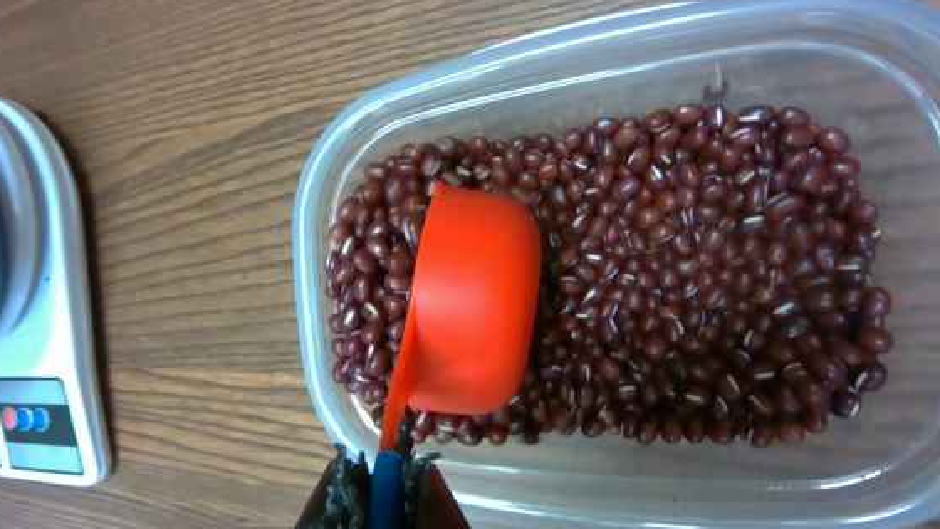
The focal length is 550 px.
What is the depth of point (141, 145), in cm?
28.4
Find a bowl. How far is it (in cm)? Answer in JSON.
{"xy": [590, 76], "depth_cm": 13.7}
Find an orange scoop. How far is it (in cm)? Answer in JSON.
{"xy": [465, 341], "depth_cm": 13.0}
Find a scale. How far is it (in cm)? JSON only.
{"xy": [14, 419], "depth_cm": 30.8}
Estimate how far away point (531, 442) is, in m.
0.17
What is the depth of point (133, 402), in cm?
29.5
